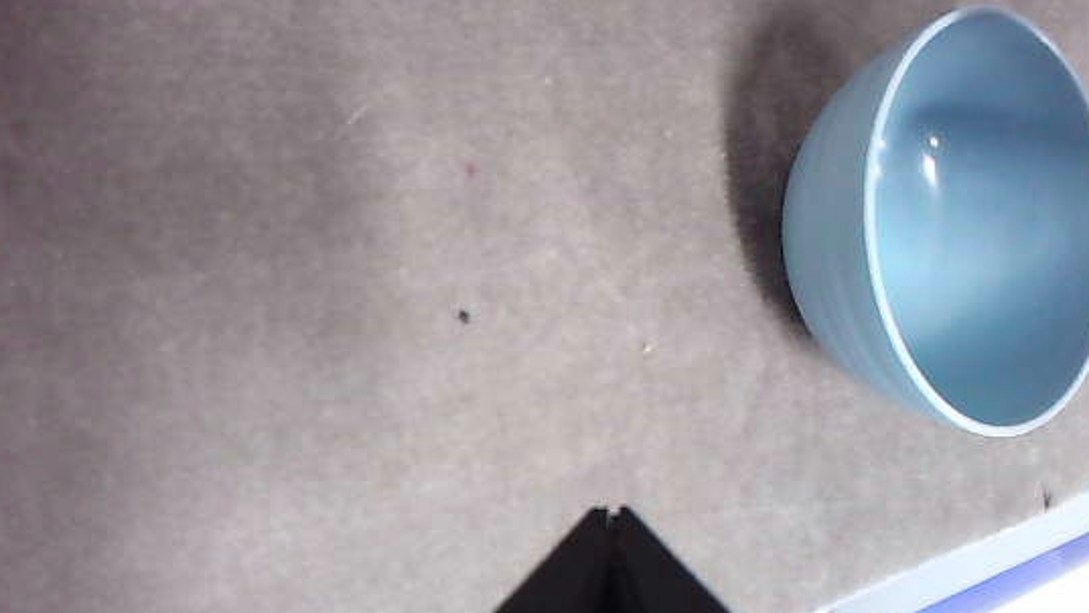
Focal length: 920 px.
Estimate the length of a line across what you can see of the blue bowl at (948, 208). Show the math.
True span ≈ 11.7 cm
Edges: (884, 391), (1043, 37)
Span in the image = √((1043 − 884)² + (391 − 37)²) = 388 px
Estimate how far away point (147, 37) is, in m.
0.19
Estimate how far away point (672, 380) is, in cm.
26.6
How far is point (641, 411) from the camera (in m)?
0.26
